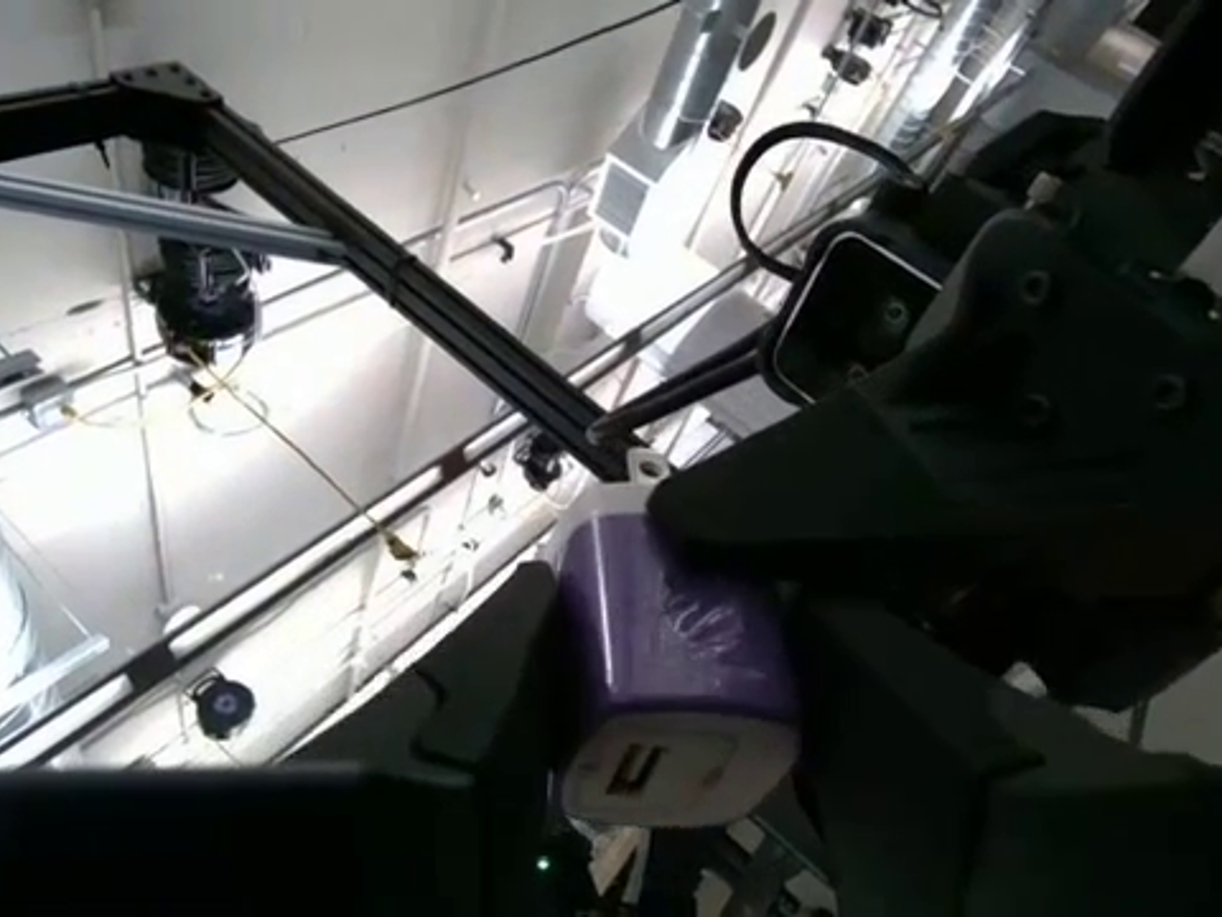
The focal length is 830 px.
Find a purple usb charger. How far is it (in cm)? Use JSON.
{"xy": [668, 668], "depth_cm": 8.8}
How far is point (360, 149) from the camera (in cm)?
233.1
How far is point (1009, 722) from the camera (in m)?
0.066
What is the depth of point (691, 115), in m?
2.877
